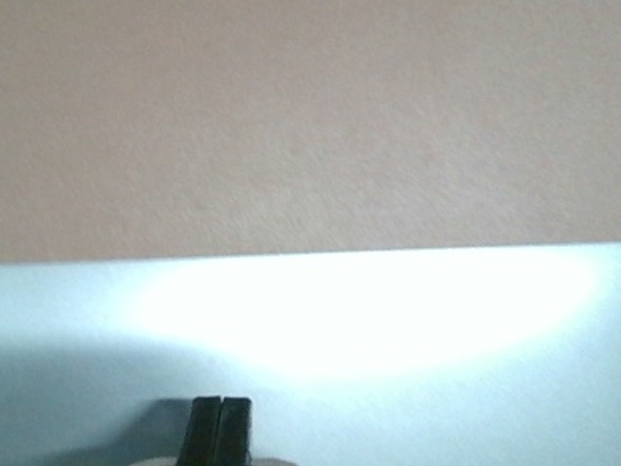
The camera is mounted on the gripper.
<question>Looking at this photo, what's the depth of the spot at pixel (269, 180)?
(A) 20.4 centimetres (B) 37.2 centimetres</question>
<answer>A</answer>
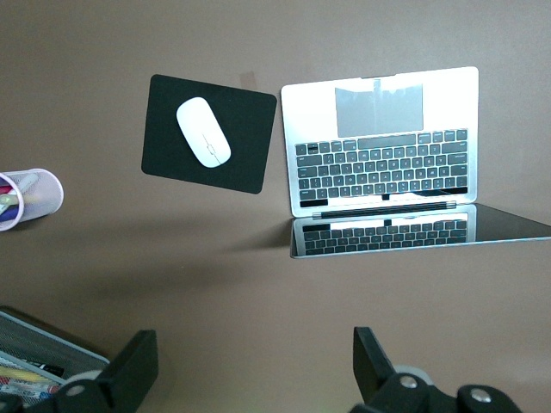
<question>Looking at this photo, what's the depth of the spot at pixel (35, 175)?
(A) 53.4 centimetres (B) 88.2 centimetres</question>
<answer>A</answer>
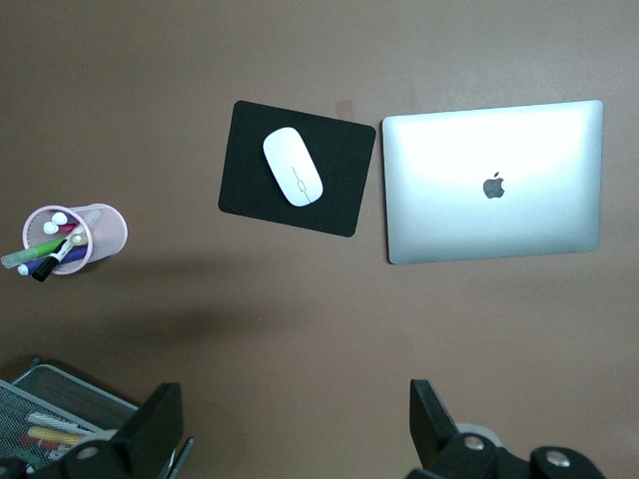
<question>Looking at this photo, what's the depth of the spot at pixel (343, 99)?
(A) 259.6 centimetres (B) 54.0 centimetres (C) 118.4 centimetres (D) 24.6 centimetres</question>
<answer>B</answer>
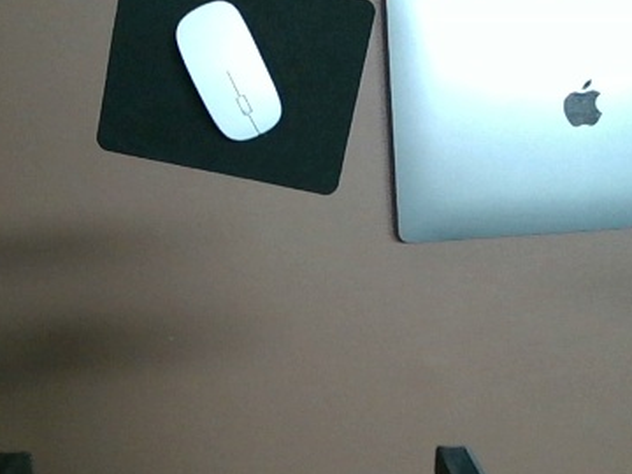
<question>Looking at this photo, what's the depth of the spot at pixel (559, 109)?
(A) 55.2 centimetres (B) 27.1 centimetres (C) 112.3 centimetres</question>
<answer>A</answer>
